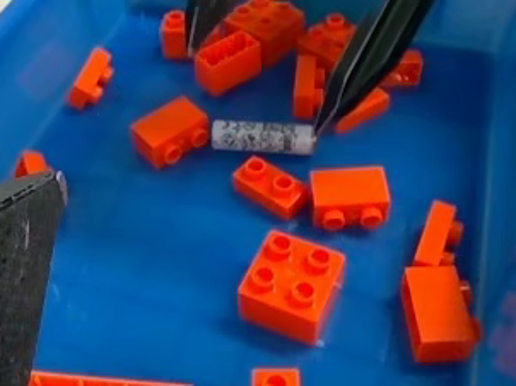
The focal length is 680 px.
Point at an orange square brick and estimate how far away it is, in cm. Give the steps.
Location: (293, 280)
Opposite edges: (272, 331), (308, 242)
Size in the image = √((308 - 272)² + (331 - 242)²) = 96 px
Real size ≈ 3.4 cm
Distance = focal length × real size / size in the image = 680 × 3.4 / 96 = 24.1 cm
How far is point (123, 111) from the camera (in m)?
0.33
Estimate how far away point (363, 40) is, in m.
0.26
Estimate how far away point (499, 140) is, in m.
0.28
